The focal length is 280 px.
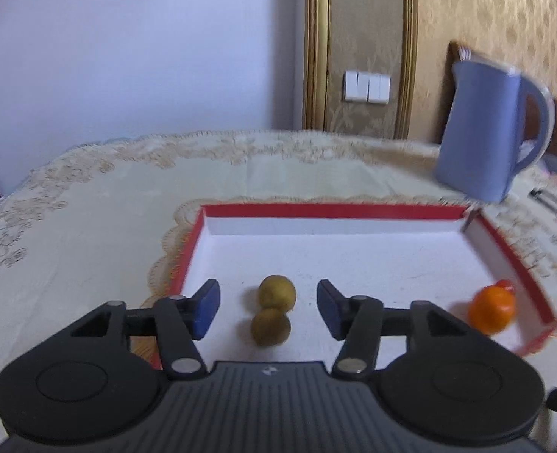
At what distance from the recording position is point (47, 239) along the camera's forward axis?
262mm

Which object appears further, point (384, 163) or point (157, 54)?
point (157, 54)

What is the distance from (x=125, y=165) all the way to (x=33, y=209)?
18.3cm

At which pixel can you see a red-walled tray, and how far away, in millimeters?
(338,210), 277 millimeters

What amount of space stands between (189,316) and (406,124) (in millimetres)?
999

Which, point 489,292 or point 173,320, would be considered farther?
point 489,292

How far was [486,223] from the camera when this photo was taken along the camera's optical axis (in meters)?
0.26

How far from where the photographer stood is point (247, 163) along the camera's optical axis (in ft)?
1.45

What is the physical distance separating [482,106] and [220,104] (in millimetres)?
723

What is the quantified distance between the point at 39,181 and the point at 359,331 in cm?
58.6

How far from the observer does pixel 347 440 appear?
0.129 feet

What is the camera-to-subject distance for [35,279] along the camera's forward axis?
0.21m

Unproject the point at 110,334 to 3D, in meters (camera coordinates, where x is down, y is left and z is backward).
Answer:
(0.033, 0.050, -0.070)

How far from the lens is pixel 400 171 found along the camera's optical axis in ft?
1.47

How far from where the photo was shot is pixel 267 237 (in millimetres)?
279

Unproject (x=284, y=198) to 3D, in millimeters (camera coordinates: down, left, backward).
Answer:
(-35, -8, -356)

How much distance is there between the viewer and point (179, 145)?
1.703 ft

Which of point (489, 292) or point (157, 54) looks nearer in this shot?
point (489, 292)
